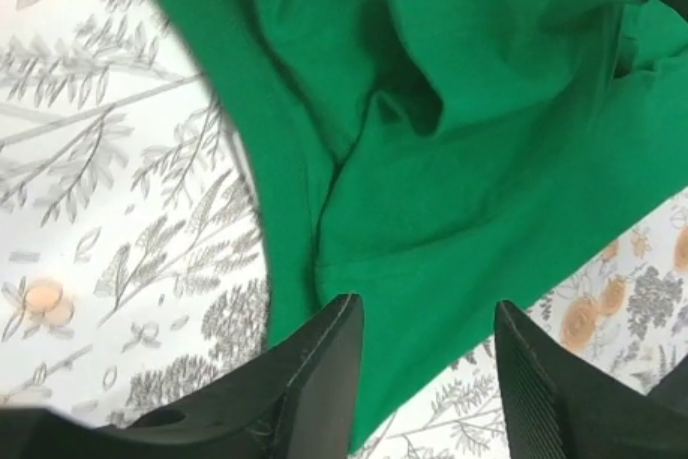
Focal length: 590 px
**Question:** does the gripper need to shift right to line up with the green cloth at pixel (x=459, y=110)
**Answer:** yes

**Question:** What's the z-distance of the green cloth from the camera, in millimeters? Just the number.
**Answer:** 241

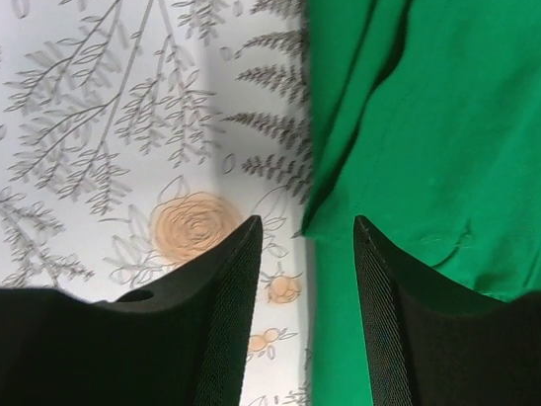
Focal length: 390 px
**Question:** does the gripper need to shift right to line up with the green cloth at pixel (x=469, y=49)
**Answer:** yes

**Question:** What's the z-distance of the green cloth from the camera, in millimeters? Just the number.
**Answer:** 151

